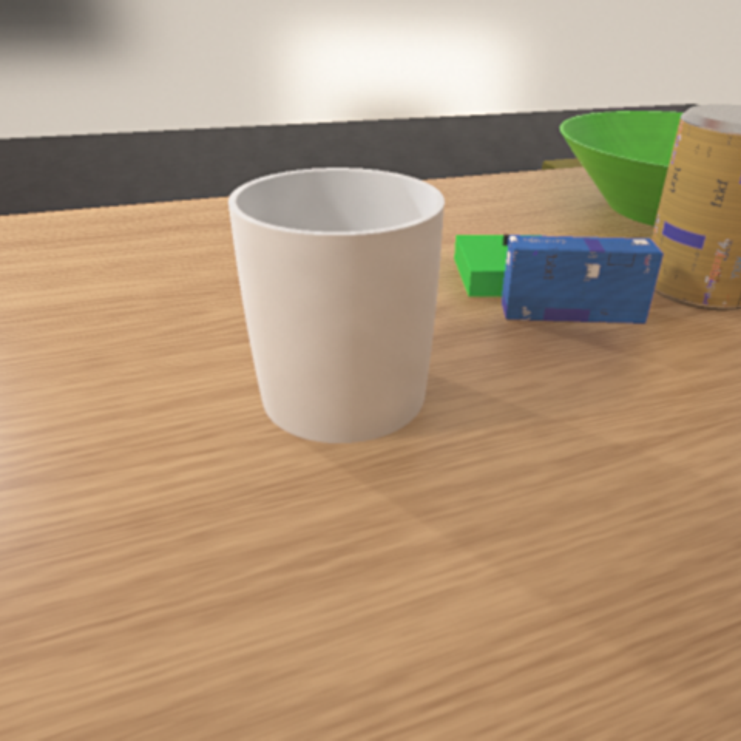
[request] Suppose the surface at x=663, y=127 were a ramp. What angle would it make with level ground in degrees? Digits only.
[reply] 51
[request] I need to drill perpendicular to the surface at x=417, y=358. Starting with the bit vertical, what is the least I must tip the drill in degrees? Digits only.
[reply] 86
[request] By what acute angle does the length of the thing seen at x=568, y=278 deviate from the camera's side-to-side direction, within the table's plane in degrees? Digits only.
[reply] 4
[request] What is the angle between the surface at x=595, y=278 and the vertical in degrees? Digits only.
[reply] 0
